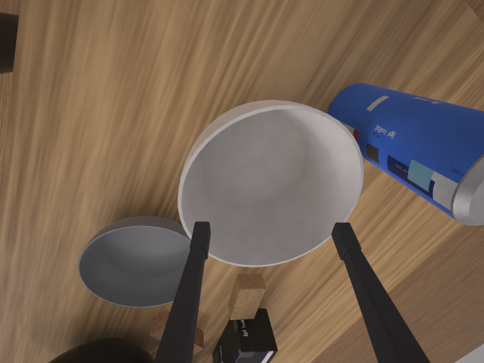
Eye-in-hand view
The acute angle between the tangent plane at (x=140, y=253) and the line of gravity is 90°.
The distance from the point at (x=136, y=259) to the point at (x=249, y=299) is 5.8 inches.
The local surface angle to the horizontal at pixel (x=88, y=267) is 74°.
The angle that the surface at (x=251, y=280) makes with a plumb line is 0°.
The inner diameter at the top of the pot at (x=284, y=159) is 5.1 inches.
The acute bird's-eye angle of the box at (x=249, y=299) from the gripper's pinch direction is 78°.
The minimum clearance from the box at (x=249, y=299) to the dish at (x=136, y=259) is 2.4 inches.
